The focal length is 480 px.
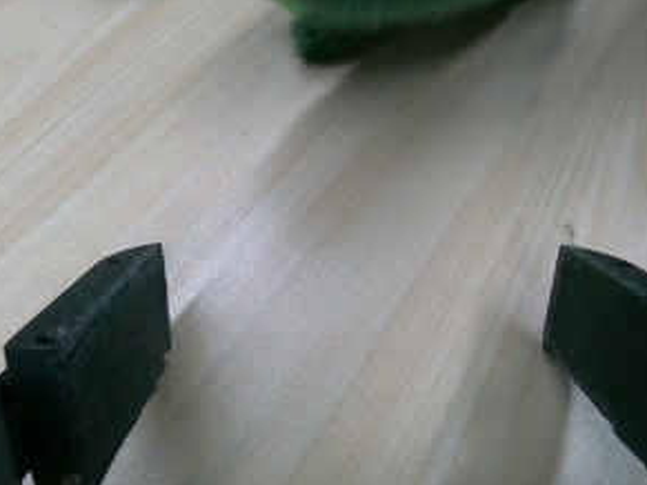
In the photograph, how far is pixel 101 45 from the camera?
0.477 ft

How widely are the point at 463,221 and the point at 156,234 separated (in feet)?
0.243

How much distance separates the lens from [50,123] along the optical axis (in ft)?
0.428

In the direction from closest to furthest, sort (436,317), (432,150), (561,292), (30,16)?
(561,292), (436,317), (432,150), (30,16)

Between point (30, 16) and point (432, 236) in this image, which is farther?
point (30, 16)

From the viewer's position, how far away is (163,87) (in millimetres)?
137

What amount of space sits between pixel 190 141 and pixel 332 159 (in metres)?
0.038

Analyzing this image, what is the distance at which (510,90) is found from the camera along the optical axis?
139 mm

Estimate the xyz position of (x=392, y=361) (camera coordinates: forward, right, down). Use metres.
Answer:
(0.102, 0.014, 0.025)

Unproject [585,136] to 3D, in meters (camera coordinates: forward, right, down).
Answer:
(0.131, 0.071, -0.029)

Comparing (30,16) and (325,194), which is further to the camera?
(30,16)

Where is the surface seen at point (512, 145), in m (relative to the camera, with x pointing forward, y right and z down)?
(0.129, 0.050, -0.026)

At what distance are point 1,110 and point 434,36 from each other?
128mm

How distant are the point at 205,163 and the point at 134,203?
20mm

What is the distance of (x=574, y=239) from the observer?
0.116 meters

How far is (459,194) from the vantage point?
0.399ft

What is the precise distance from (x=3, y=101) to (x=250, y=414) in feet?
0.370

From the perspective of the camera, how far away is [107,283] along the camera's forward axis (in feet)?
0.235

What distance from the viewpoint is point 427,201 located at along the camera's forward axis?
12.1 centimetres

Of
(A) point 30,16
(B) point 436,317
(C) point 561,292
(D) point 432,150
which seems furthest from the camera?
(A) point 30,16

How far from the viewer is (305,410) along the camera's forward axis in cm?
9.7

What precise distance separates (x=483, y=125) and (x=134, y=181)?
0.308 ft

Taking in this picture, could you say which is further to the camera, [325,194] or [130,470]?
[325,194]
